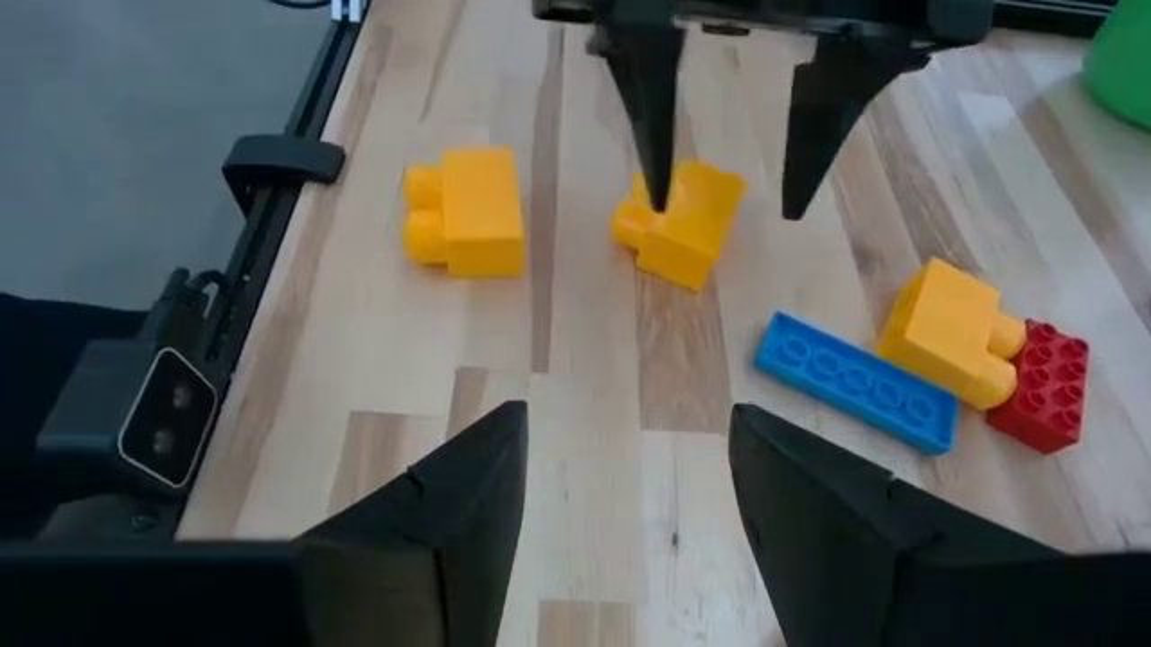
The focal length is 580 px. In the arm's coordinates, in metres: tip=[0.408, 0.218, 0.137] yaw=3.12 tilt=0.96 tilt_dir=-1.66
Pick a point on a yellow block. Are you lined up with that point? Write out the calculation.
Yellow block: at (948, 338)
Spot straight below the gripper: (565, 581)
Gap right in the image ≈ 0.184 m
Gap up in the image ≈ 0.108 m
Image right, in the arm's axes = (cos(yaw), sin(yaw)) = (cos(3.12), sin(3.12)) = (-1.000, 0.022)
Image up, in the arm's axes = (-sin(yaw), cos(yaw)) = (-0.022, -1.000)
Move = gap right × image right + gap up × image up = 0.184 × (-1.000, 0.022) + 0.108 × (-0.022, -1.000) = (-0.186, -0.104) m
Goal = tip + move = (0.408, 0.218) + (-0.186, -0.104) = (0.222, 0.114) m
Distance to move = √((-0.186)² + (-0.104)²) = 0.213 m
Lined up (within 0.02 m)? 0.213 ≥ 0.02, so no
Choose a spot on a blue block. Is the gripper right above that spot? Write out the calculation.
Blue block: at (813, 360)
Spot straight below the gripper: (565, 581)
Gap right in the image ≈ 0.121 m
Gap up in the image ≈ 0.102 m
Image right, in the arm's axes = (cos(yaw), sin(yaw)) = (cos(3.12), sin(3.12)) = (-1.000, 0.022)
Image up, in the arm's axes = (-sin(yaw), cos(yaw)) = (-0.022, -1.000)
Move = gap right × image right + gap up × image up = 0.121 × (-1.000, 0.022) + 0.102 × (-0.022, -1.000) = (-0.123, -0.099) m
Goal = tip + move = (0.408, 0.218) + (-0.123, -0.099) = (0.285, 0.119) m
Distance to move = √((-0.123)² + (-0.099)²) = 0.158 m
Lined up (within 0.02 m)? 0.158 ≥ 0.02, so no
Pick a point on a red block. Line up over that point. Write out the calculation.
Red block: at (1036, 416)
Spot straight below the gripper: (565, 581)
Gap right in the image ≈ 0.226 m
Gap up in the image ≈ 0.075 m
Image right, in the arm's axes = (cos(yaw), sin(yaw)) = (cos(3.12), sin(3.12)) = (-1.000, 0.022)
Image up, in the arm's axes = (-sin(yaw), cos(yaw)) = (-0.022, -1.000)
Move = gap right × image right + gap up × image up = 0.226 × (-1.000, 0.022) + 0.075 × (-0.022, -1.000) = (-0.228, -0.070) m
Goal = tip + move = (0.408, 0.218) + (-0.228, -0.070) = (0.180, 0.148) m
Distance to move = √((-0.228)² + (-0.070)²) = 0.239 m
Lined up before moving (within 0.02 m)? 0.239 ≥ 0.02, so no
